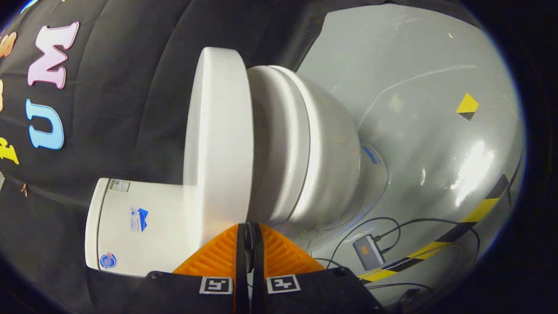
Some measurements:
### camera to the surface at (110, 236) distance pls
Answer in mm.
Around 271 mm.

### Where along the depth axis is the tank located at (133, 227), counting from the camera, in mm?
Somewhere near 331 mm.

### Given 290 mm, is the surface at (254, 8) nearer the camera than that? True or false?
false

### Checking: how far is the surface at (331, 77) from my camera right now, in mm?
551 mm, roughly.

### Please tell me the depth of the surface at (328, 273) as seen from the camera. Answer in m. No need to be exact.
It's 0.07 m away.

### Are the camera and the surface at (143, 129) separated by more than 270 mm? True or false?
true

